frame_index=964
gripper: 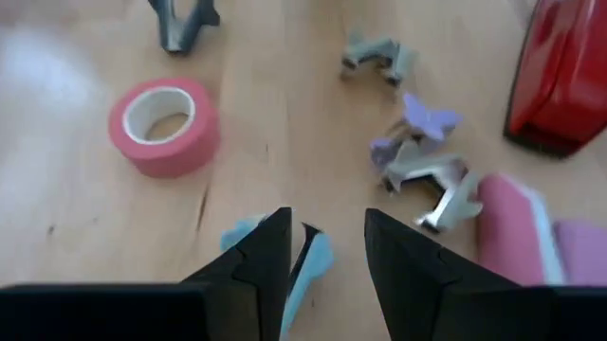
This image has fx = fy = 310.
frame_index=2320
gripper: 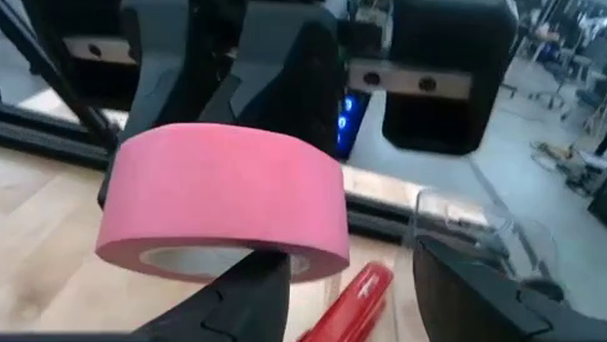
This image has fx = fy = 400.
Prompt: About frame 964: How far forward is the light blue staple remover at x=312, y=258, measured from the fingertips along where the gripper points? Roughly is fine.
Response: 28 mm

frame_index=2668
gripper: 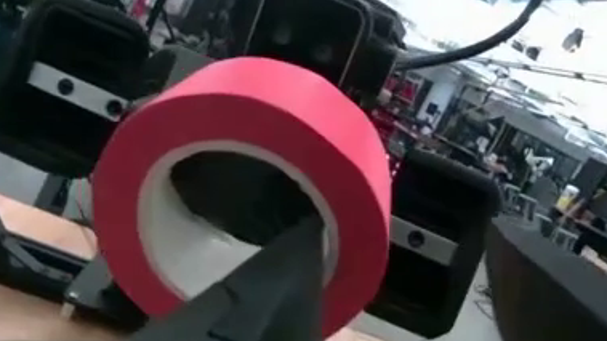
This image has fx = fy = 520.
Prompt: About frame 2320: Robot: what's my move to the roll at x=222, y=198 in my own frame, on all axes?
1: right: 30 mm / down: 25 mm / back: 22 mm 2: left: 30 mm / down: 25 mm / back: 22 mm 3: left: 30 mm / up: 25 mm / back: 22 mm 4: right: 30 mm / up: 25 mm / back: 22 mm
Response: 3

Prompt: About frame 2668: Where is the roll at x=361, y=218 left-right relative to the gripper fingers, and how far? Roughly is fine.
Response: left: 11 mm

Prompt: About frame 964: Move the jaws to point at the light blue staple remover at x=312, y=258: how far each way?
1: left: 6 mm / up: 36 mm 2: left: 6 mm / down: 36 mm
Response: 2

